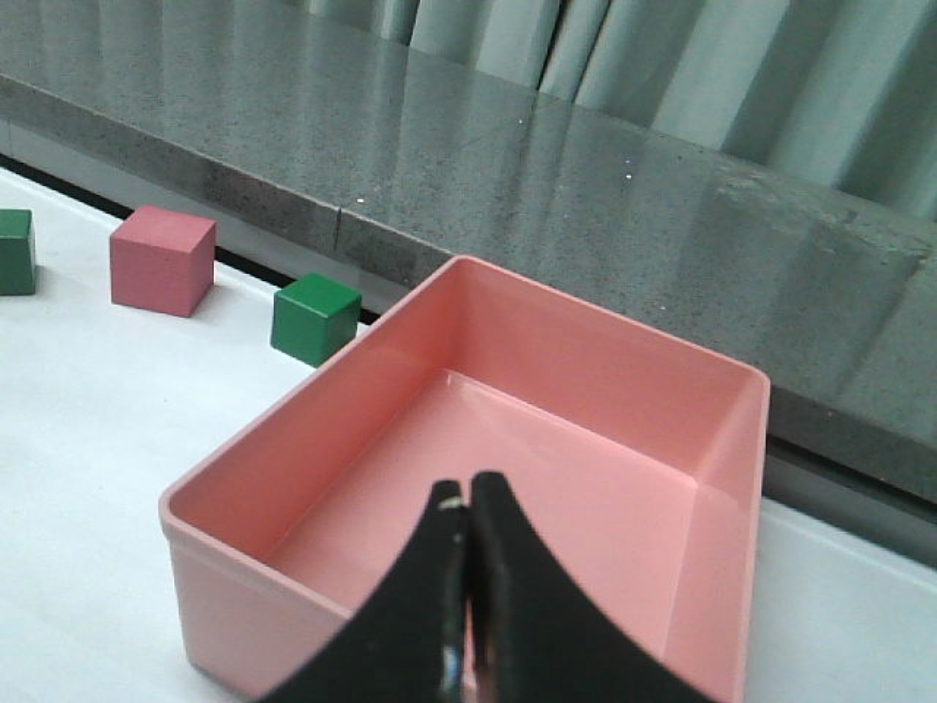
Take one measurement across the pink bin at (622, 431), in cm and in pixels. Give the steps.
Physical span ≈ 29.5 cm
Opposite edges: (188, 475), (760, 480)
Apparent span = √((760 − 188)² + (480 − 475)²) = 572 px
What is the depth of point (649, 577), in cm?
44.8
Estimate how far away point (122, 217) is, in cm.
68.1
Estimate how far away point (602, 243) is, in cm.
65.2
